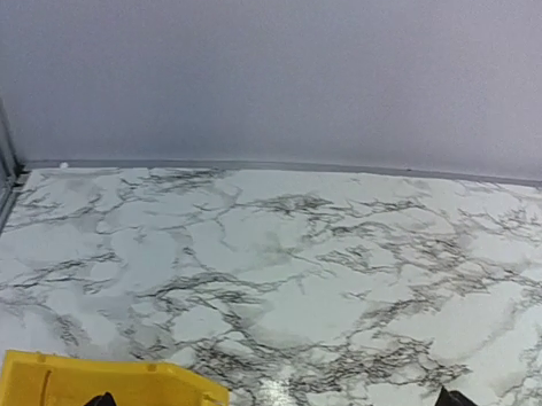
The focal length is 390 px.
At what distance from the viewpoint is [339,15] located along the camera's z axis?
0.428m

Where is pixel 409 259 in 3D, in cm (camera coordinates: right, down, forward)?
(17.2, 7.0, 45.7)

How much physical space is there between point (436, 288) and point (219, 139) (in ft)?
1.152

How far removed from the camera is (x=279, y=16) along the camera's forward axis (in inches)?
16.74

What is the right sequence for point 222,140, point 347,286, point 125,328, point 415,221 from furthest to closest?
point 222,140 > point 415,221 > point 347,286 > point 125,328

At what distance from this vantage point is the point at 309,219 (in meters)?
0.490

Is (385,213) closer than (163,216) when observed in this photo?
No

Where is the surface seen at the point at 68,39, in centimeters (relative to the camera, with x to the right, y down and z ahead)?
(-25.2, -20.6, 41.0)

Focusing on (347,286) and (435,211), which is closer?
(347,286)

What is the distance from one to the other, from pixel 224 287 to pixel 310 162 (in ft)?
0.842

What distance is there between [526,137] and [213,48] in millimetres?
542

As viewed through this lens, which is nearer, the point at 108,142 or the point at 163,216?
the point at 163,216

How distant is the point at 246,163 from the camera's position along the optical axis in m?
0.558

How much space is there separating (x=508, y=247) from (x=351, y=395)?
0.339 metres

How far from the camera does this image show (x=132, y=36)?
0.422 meters

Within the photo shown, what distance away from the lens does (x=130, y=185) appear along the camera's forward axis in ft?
1.635

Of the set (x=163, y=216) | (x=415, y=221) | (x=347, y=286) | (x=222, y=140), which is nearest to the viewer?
(x=347, y=286)

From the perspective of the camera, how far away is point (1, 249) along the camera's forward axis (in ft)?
1.297

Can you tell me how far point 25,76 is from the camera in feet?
1.423

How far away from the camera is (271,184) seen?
530mm

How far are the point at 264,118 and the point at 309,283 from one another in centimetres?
23.7

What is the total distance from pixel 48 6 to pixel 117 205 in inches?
10.63

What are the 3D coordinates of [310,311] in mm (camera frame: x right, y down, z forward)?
(41, 113, 391)
